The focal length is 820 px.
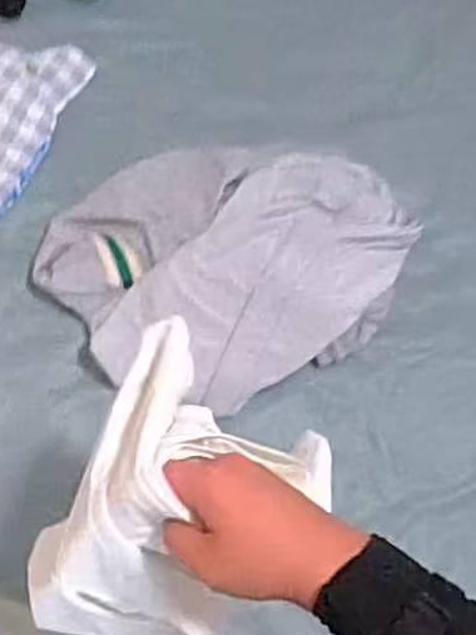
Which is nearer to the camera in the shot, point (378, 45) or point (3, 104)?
point (3, 104)

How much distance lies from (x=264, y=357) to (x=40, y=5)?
596 mm

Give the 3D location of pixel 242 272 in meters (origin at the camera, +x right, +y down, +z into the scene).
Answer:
(0.004, -0.052, 0.946)

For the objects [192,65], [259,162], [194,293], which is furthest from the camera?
[192,65]

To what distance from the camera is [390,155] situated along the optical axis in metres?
1.108

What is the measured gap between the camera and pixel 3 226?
101.1 centimetres

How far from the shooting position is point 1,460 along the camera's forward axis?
0.928 m

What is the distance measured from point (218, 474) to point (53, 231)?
57.1 cm

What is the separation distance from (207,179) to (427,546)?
0.510 metres

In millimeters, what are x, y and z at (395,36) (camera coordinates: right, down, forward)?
(230, -413, 1226)

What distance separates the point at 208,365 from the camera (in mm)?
934

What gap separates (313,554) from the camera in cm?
45.9

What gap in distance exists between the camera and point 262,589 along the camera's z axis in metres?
0.464

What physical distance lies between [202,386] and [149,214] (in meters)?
0.216

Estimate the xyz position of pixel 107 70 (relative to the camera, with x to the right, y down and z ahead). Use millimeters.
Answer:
(-182, -340, 1125)

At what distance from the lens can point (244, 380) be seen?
3.095 feet

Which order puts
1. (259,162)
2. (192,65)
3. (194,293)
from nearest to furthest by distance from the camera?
(194,293) → (259,162) → (192,65)

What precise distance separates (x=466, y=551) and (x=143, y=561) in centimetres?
58.8

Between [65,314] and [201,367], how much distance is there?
0.184 m

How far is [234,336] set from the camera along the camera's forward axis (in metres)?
0.941

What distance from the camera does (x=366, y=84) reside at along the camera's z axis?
1.174 meters

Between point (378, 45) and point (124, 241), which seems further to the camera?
point (378, 45)

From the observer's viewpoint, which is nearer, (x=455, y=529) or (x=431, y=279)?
(x=455, y=529)
